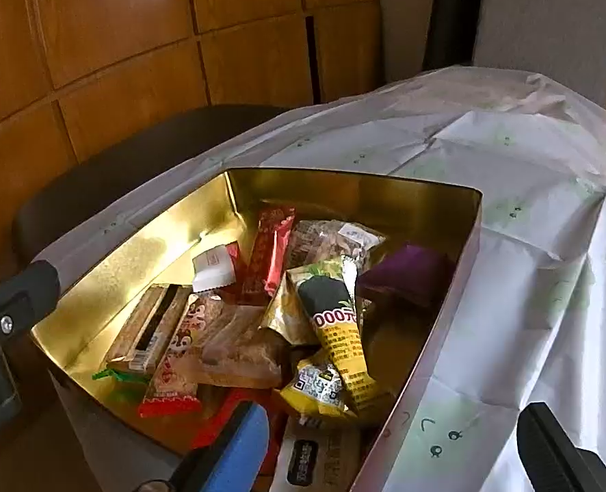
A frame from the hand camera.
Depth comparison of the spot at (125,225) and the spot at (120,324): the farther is the spot at (125,225).
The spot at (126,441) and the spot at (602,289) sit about 14.5 inches from each other.
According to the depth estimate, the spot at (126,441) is 9.5 inches from the camera.
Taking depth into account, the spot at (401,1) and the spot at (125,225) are 51.5 inches apart.
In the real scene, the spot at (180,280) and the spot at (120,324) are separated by 2.8 inches, point to point.
